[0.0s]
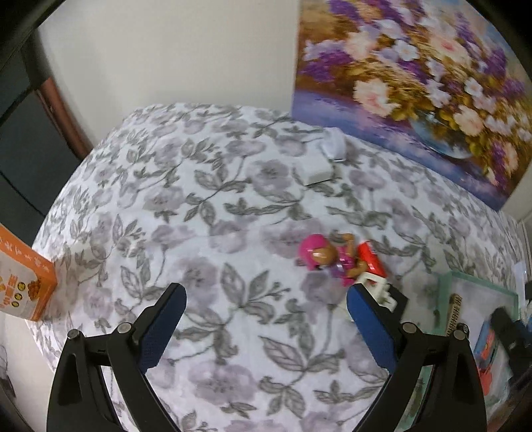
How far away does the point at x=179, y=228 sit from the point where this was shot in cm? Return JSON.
{"result_cm": 26.1}
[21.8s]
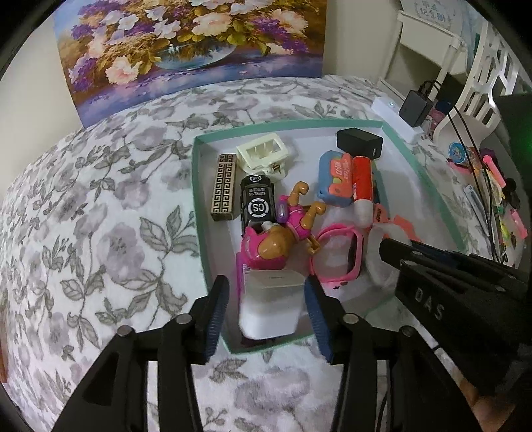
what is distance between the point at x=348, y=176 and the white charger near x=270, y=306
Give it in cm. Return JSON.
{"result_cm": 16.1}
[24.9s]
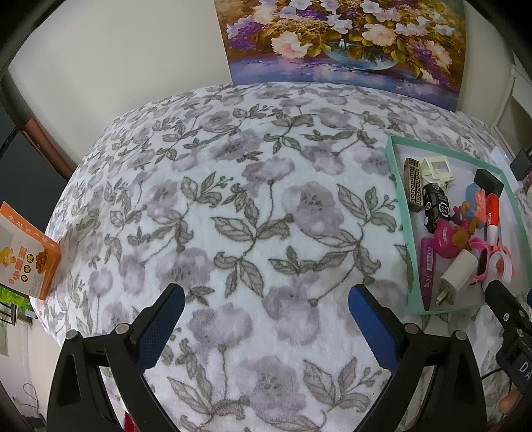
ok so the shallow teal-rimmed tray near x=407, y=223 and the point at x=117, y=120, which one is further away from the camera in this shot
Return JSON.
{"result": "point at x=117, y=120"}
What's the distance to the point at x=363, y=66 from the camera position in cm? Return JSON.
{"result_cm": 30.6}
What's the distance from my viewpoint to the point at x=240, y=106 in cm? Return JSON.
{"result_cm": 35.5}
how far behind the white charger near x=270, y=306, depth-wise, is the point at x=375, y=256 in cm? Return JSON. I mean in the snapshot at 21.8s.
{"result_cm": 4.1}
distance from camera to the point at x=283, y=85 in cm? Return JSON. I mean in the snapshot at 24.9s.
{"result_cm": 37.5}
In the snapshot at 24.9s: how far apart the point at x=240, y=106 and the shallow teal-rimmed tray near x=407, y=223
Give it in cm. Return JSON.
{"result_cm": 35.8}
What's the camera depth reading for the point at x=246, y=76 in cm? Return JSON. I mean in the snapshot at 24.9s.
{"result_cm": 39.1}
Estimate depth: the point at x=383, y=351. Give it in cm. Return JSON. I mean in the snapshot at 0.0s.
{"result_cm": 6.4}
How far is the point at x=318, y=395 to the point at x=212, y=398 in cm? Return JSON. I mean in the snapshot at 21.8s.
{"result_cm": 9.2}
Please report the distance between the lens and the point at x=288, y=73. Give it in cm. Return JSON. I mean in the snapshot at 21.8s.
{"result_cm": 35.9}
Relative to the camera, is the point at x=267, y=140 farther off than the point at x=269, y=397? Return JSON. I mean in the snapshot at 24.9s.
{"result": true}
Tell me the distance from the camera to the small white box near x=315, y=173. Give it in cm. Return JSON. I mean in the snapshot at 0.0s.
{"result_cm": 27.3}
